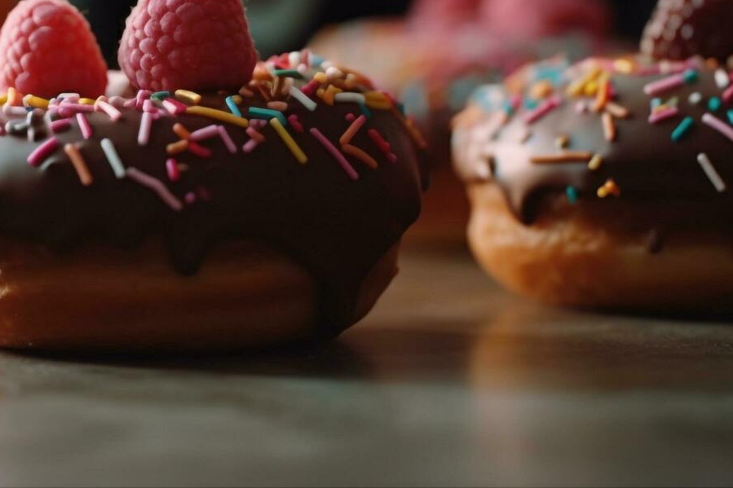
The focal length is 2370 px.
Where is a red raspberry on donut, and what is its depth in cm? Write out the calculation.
Position in the image: (188, 34)
Edges: (119, 63), (243, 7)
Size in the image = √((243 − 119)² + (63 − 7)²) = 136 px
Physical size ≈ 2.0 cm
Depth = focal length × physical size ÷ size in the image = 2370 × 2.0 ÷ 136 = 34.9 cm
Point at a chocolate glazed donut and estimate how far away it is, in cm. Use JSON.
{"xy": [170, 181], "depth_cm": 32.8}
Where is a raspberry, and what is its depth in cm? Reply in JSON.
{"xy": [544, 3], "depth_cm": 50.0}
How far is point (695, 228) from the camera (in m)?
0.363
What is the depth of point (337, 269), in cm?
33.6
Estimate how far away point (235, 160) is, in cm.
33.0
